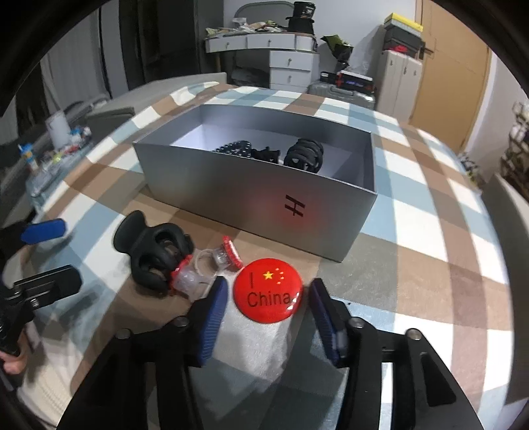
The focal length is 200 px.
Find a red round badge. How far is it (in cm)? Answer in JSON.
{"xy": [268, 287], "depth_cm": 11.9}
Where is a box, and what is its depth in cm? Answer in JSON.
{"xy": [318, 214], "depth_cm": 11.4}
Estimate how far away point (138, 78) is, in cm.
159.1
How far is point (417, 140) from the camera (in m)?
0.321
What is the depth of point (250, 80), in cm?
152.1
